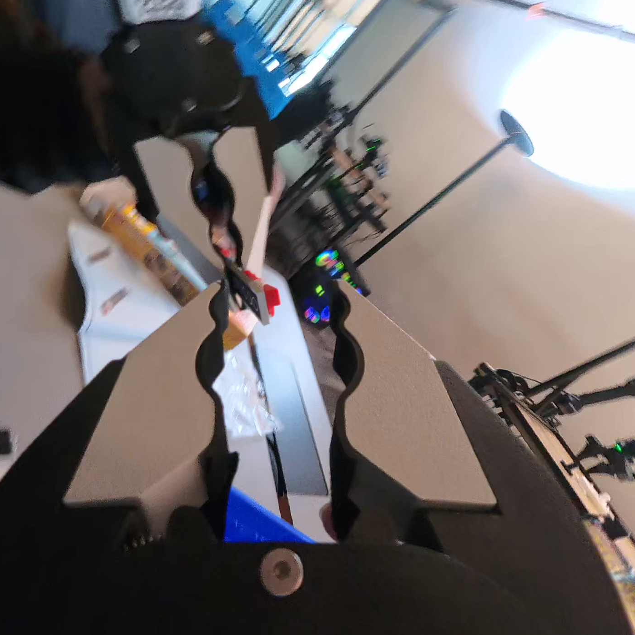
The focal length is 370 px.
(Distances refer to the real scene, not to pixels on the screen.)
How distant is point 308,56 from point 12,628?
5131mm

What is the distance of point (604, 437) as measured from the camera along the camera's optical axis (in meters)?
2.033

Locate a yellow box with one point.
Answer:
[138, 231]

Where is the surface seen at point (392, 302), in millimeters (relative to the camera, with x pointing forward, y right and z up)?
(3263, 625, 130)

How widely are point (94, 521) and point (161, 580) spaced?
0.018m

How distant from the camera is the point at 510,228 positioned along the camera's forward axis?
9.326 feet

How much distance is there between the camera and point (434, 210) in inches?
130.54

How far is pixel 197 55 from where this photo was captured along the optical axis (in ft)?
0.655

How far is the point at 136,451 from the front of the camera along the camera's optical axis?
0.067 m

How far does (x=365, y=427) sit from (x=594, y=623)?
41mm

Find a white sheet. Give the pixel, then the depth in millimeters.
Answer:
[110, 299], 401 millimeters

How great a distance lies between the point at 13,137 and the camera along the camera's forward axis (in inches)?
8.67

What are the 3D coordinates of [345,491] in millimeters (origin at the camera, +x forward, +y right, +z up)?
(77, 5, -36)

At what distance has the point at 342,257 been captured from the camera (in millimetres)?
2841

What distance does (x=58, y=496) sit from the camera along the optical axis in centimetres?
5.8

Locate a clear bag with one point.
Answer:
(243,399)
